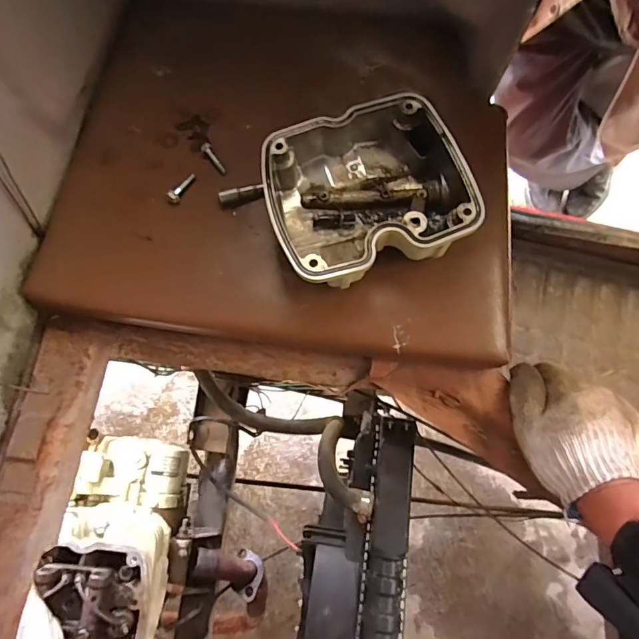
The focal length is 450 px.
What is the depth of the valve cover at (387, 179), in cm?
38.3
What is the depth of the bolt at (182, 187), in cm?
41.5
